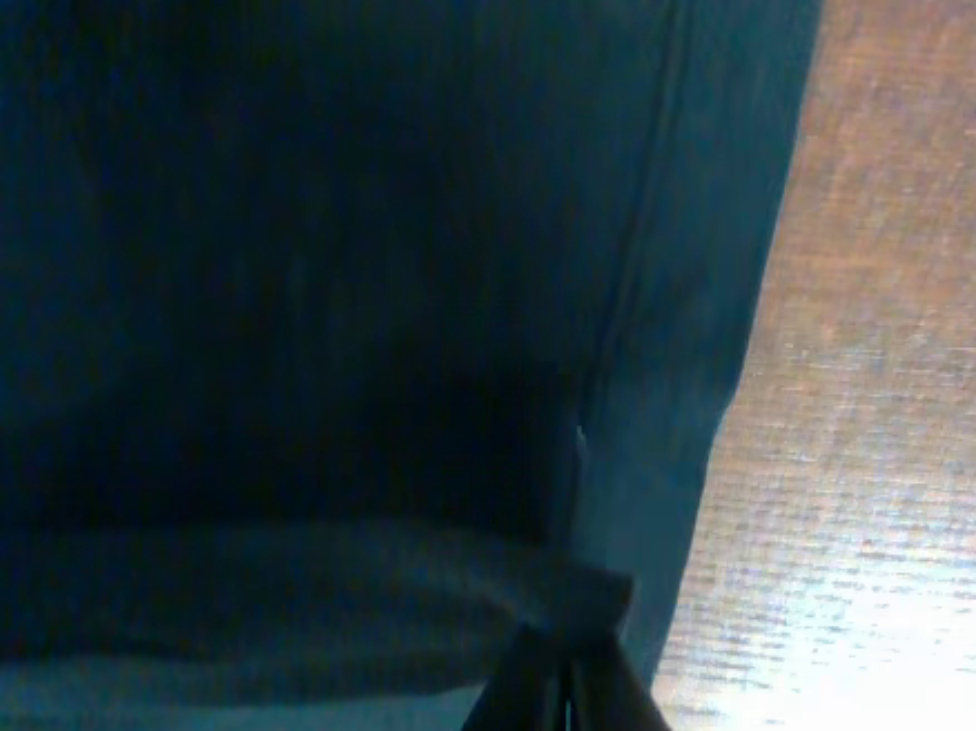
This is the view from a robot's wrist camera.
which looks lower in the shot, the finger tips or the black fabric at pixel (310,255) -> the finger tips
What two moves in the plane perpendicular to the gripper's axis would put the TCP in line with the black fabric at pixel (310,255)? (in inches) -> left: 1.7 inches / up: 1.6 inches
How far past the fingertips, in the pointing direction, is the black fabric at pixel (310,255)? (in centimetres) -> approx. 5.2 centimetres
